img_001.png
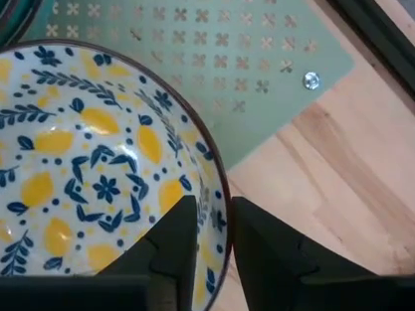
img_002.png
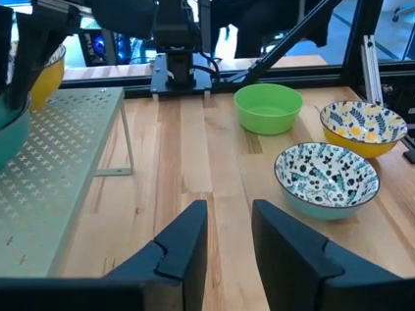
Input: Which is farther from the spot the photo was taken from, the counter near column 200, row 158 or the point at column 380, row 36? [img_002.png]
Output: The point at column 380, row 36
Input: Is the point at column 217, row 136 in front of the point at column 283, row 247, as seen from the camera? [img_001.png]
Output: No
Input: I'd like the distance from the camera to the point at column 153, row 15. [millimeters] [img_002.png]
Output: 234 mm
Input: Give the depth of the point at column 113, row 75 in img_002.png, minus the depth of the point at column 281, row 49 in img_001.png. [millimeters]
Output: 472 mm
